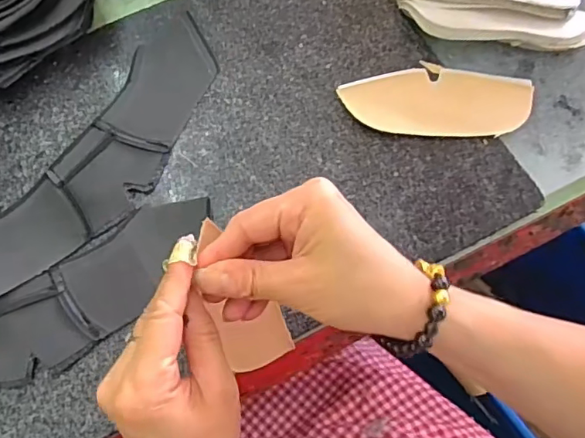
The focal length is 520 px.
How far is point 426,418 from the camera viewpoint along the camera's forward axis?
19.45 inches

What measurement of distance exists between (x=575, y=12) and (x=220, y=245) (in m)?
0.418

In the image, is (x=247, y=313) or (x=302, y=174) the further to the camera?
(x=302, y=174)

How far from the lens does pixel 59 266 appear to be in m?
0.391

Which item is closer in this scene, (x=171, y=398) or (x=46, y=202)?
(x=171, y=398)

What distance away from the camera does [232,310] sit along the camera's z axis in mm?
288

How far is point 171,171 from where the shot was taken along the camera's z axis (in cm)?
42.9

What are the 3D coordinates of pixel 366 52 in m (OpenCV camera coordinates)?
(0.066, -0.154, 0.487)

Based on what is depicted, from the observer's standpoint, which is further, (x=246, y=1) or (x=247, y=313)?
(x=246, y=1)

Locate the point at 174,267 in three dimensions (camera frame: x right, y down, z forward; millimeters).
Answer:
(-63, 26, 270)

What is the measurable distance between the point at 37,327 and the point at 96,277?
5.6 centimetres

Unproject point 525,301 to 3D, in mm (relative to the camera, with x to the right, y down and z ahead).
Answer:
(385, 137, 941)

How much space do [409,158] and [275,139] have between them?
114 millimetres

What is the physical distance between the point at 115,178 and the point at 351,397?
0.295 m

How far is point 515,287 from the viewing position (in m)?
0.935

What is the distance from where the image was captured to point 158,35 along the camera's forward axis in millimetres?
459

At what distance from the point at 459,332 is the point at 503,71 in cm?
31.6

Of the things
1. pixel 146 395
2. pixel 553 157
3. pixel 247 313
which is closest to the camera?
pixel 146 395

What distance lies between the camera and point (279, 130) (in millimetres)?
452

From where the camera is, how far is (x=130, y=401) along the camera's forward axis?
23.8 centimetres

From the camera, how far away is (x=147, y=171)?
16.75 inches

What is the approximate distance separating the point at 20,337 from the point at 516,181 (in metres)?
0.413

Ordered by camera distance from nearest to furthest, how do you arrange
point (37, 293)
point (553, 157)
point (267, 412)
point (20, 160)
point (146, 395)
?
point (146, 395) → point (37, 293) → point (20, 160) → point (553, 157) → point (267, 412)
